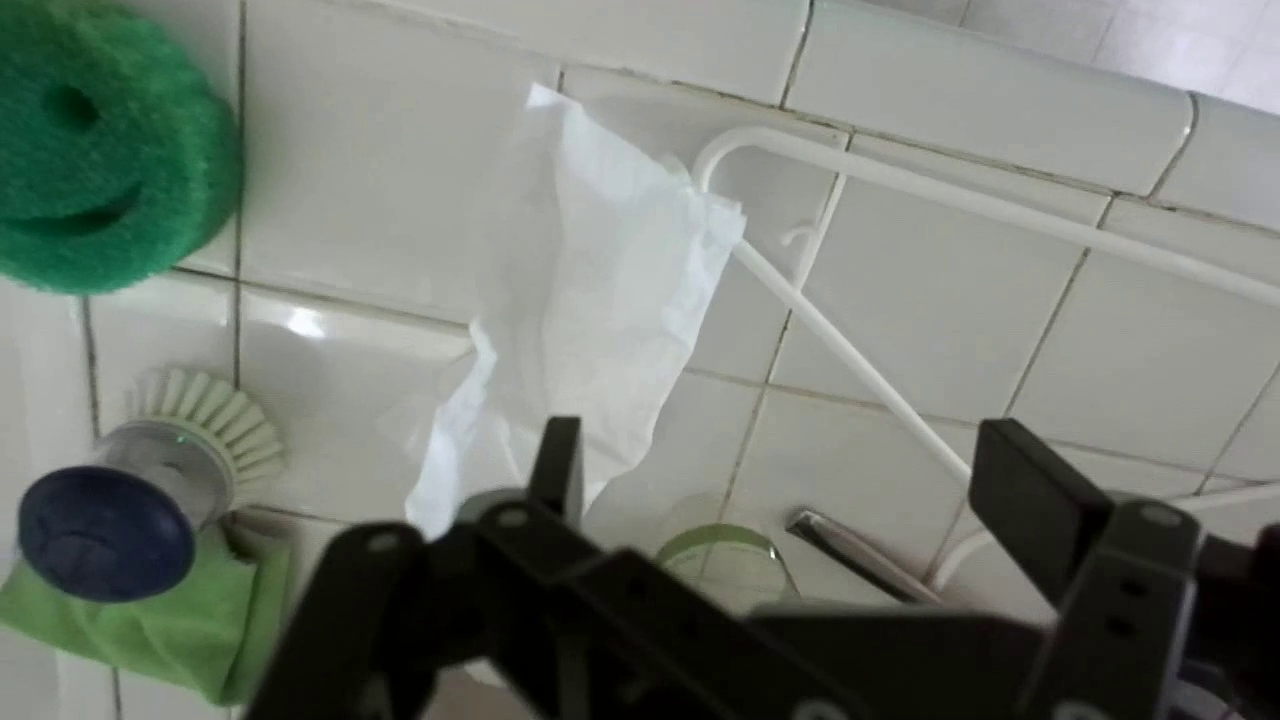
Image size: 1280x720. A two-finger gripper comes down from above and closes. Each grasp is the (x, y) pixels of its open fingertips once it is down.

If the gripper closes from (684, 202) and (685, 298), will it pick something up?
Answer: No

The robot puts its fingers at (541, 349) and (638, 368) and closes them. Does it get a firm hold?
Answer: No

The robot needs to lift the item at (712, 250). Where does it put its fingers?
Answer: [[605, 337], [700, 363]]

